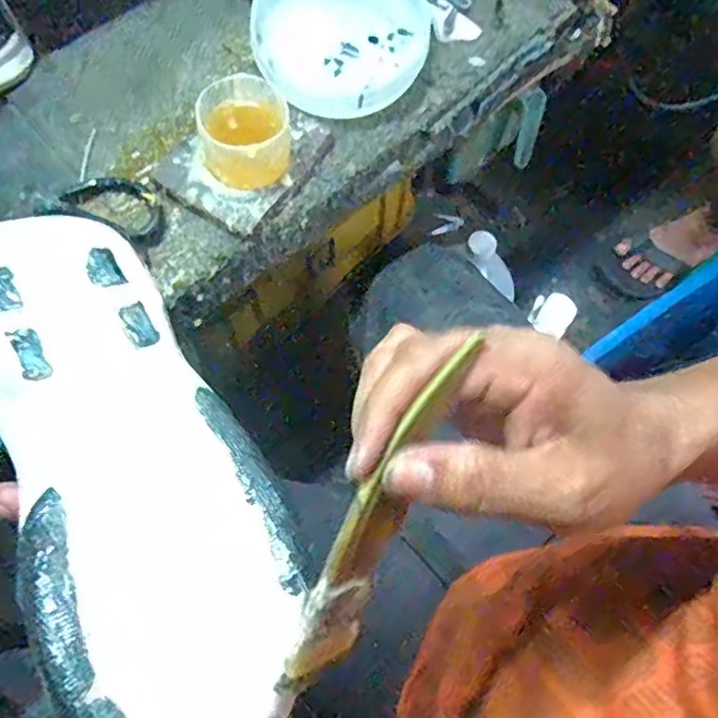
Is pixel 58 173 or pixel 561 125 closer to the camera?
pixel 58 173

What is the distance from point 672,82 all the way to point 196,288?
66.6 cm

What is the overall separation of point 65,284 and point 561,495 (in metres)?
0.25

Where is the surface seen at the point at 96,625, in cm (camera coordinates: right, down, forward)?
(-9.6, 9.8, 22.5)

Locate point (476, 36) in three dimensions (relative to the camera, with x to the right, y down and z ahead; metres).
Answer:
(0.106, -0.291, 0.566)

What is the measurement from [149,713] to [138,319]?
173mm

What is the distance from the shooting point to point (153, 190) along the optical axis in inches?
19.47

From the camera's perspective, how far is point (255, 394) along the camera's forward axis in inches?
20.21

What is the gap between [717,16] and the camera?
0.72 metres

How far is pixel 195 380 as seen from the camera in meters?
0.30

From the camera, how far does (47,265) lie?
0.31 metres

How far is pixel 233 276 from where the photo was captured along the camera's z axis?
50.1 cm

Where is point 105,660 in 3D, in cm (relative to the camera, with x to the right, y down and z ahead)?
(-9.0, 10.8, 21.9)

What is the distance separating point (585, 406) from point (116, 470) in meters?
0.19

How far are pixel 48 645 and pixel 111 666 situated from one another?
23mm

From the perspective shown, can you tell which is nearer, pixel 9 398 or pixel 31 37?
pixel 9 398

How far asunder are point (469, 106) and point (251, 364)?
1.019 feet

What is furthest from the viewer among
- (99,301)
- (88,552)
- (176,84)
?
(176,84)

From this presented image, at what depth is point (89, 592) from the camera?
0.23m

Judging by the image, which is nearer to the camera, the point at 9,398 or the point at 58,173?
the point at 9,398

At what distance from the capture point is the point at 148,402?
0.29 metres

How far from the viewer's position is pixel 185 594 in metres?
0.24

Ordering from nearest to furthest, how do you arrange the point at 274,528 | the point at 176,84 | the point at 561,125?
1. the point at 274,528
2. the point at 176,84
3. the point at 561,125
